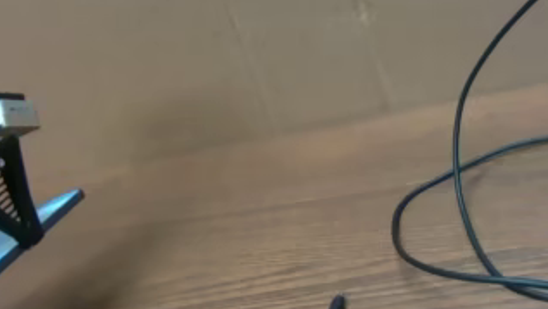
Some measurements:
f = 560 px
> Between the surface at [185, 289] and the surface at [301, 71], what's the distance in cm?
28.8
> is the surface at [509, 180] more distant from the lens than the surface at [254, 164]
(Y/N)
N
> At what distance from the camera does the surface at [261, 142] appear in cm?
70.0
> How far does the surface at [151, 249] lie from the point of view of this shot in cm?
57.6
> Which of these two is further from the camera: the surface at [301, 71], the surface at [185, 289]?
surface at [301, 71]
